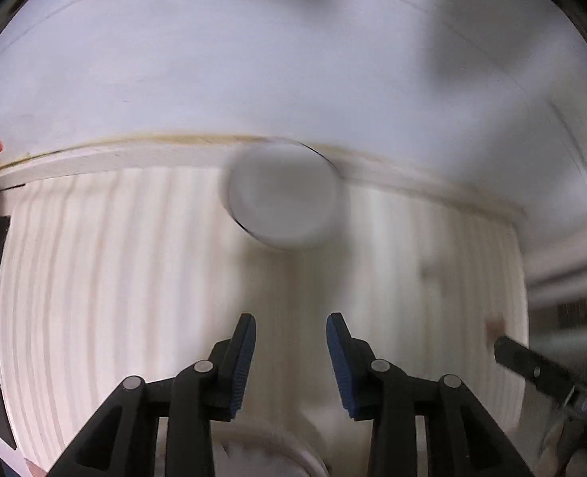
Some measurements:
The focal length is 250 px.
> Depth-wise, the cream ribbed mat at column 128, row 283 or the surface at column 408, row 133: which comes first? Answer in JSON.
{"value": "cream ribbed mat at column 128, row 283"}
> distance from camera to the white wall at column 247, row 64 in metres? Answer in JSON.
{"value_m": 0.187}
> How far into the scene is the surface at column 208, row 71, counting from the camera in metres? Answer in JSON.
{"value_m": 0.191}
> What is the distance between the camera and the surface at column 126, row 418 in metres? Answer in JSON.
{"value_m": 0.042}
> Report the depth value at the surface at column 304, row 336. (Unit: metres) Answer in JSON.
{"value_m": 0.241}
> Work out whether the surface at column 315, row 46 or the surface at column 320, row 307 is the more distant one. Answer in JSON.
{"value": "surface at column 320, row 307"}
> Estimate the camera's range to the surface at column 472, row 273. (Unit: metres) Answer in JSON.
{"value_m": 0.326}
